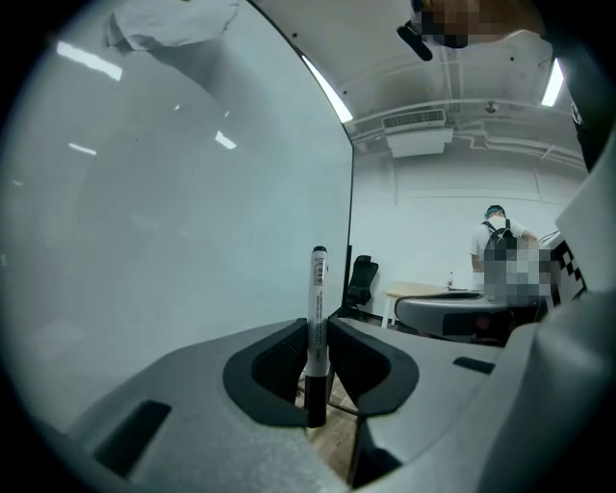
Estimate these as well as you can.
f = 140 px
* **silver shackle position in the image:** Not in view.
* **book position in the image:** Book not found.
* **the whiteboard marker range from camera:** 0.1 metres.
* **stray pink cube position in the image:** Not visible.
